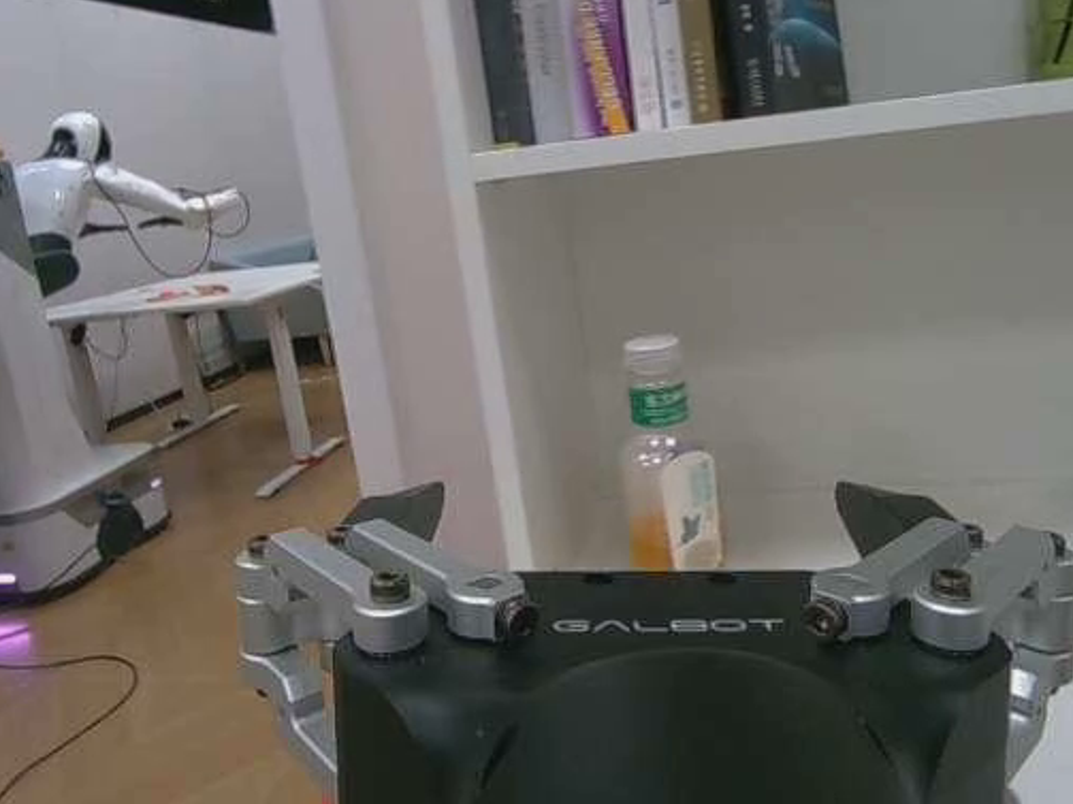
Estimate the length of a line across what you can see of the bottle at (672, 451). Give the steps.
Physical span ~ 5.7 cm
Edge pixels: (622, 457), (703, 449)
Span in the image = sqrt((703 - 622)**2 + (457 - 449)**2) = 81 px
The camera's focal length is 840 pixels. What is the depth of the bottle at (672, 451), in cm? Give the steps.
Depth = focal length * physical span / span in the image = 840 * 5.7 / 81 = 59.1 cm
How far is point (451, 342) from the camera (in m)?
0.83
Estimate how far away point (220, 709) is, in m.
1.82
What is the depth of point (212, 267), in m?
4.45
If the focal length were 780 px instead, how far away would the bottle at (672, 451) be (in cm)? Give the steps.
Depth = focal length * physical span / span in the image = 780 * 5.7 / 81 = 54.9 cm
